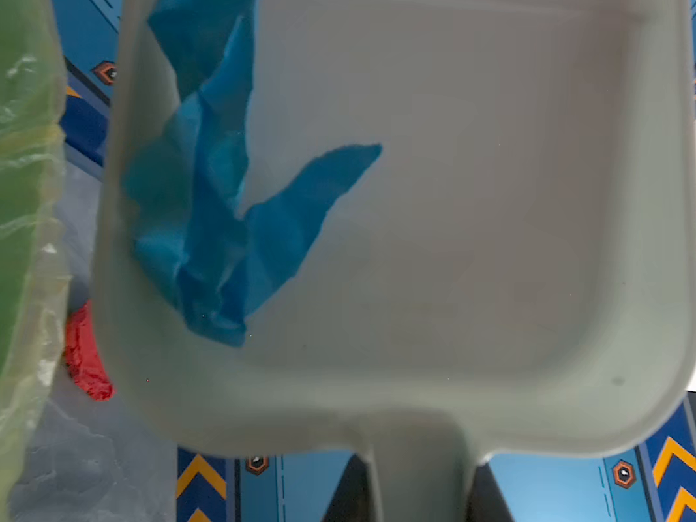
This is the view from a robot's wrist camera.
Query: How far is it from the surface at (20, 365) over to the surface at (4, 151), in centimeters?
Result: around 6.1 cm
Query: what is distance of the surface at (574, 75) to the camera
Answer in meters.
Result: around 0.106 m
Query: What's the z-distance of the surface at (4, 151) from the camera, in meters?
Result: around 0.151 m
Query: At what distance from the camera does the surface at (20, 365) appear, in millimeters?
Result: around 141 mm
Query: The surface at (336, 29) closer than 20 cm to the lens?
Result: yes
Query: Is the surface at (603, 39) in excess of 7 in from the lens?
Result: no
